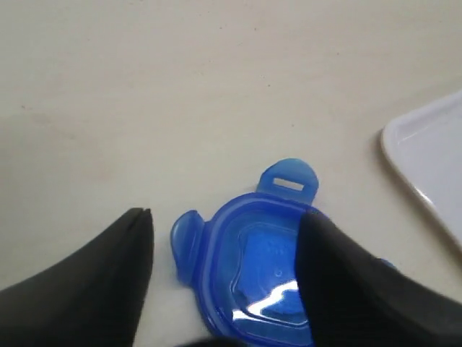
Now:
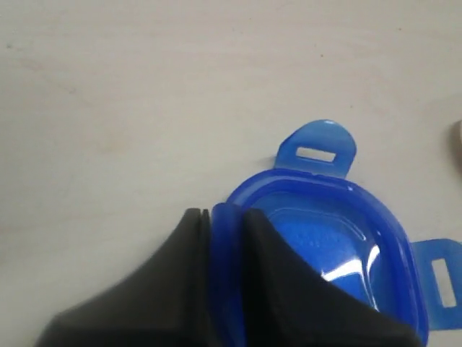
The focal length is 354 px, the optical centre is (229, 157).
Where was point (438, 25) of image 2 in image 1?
[373, 46]
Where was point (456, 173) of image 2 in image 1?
[378, 173]
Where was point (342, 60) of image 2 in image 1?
[286, 88]
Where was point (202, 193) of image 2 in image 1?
[173, 205]
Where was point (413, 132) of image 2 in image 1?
[344, 142]
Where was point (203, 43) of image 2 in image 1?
[172, 87]
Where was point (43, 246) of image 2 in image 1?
[59, 251]
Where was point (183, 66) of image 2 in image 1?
[156, 107]
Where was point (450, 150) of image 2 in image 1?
[375, 154]
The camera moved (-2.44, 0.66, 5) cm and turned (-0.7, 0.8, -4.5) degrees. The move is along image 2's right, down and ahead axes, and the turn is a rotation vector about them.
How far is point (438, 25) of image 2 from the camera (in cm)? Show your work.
Match in image 1: (373, 46)
Lens distortion: small
With the camera's turn undone = (373, 46) rotated by (0.7, -0.8, 4.5) degrees = (376, 53)
Shift in x = 376 - 438 = -62 px
Pixels from centre = 376 - 229 = 147 px
Depth = (focal length * move right - pixels from centre * move ahead) / shift = (354 * (-2.44) - 147 * 5) / (-62) = (-863.76 - 735) / (-62) = -1598.76 / (-62) = 25.8 cm
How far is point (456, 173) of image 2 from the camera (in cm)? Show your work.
Match in image 1: (378, 173)
Lens distortion: small
With the camera's turn undone = (378, 173) rotated by (0.7, -0.8, 4.5) degrees = (371, 180)
Shift in x = 371 - 456 = -85 px
Pixels from centre = 371 - 229 = 142 px
Depth = (focal length * move right - pixels from centre * move ahead) / shift = (354 * (-2.44) - 142 * 5) / (-85) = (-863.76 - 710) / (-85) = -1573.76 / (-85) = 18.5 cm
